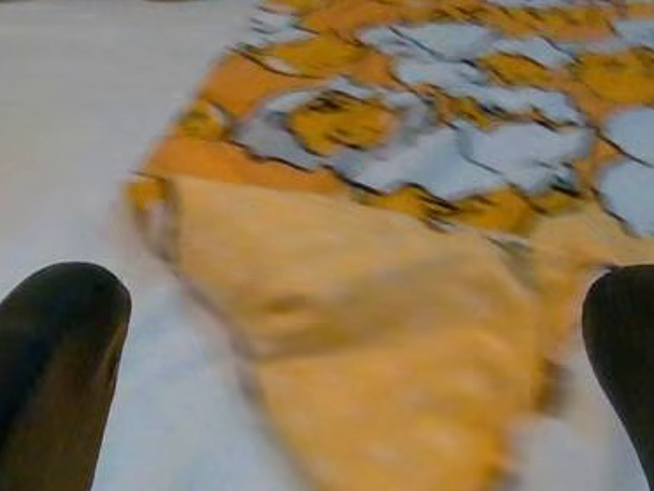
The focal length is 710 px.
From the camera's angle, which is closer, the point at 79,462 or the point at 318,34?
the point at 79,462

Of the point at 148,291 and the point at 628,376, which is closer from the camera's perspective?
the point at 628,376

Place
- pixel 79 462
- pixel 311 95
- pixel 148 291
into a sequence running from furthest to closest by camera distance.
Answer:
pixel 311 95 → pixel 148 291 → pixel 79 462

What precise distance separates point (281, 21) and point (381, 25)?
131 mm

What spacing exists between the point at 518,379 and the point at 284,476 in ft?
0.358

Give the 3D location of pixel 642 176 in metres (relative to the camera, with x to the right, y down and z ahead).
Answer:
(0.243, -0.053, 0.558)

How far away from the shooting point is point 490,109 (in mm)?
672

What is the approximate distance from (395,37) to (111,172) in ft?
1.442

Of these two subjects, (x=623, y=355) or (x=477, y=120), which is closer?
(x=623, y=355)

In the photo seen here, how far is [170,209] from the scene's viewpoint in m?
0.443

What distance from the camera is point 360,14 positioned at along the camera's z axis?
0.960m

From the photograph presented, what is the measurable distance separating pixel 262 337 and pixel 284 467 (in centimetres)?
6.8

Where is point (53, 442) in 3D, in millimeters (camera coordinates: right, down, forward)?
(-28, 20, 72)

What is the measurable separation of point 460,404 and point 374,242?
0.109 m

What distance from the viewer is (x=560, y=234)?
485 millimetres

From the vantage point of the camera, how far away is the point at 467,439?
293 mm

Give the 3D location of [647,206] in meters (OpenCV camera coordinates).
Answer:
(0.231, -0.028, 0.520)

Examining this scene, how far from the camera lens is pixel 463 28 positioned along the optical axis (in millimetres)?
905

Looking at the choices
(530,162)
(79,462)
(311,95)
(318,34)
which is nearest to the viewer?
(79,462)

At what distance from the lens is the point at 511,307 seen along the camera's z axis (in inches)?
13.41

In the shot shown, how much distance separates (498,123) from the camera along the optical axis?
0.643m

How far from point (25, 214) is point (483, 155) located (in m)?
0.361

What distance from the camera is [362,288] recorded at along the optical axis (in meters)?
0.363
